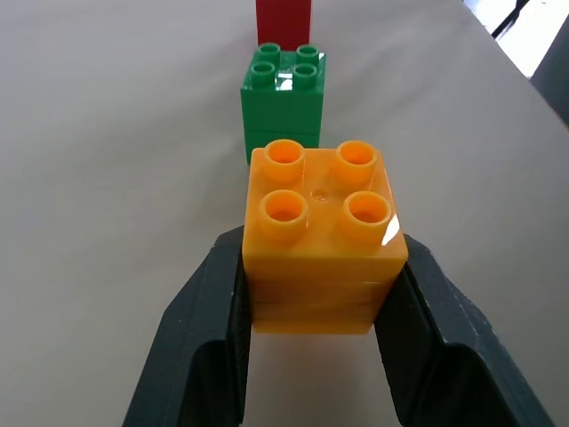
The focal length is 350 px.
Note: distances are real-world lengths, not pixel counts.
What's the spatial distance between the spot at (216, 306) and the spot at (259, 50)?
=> 11.6 centimetres
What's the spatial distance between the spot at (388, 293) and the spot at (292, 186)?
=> 3.2 centimetres
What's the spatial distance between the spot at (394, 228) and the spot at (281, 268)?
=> 2.5 centimetres
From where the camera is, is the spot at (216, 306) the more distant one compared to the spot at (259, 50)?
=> no
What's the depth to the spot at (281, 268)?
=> 7.1 centimetres
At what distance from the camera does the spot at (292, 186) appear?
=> 8.1 centimetres
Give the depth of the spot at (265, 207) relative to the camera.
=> 7.0 centimetres
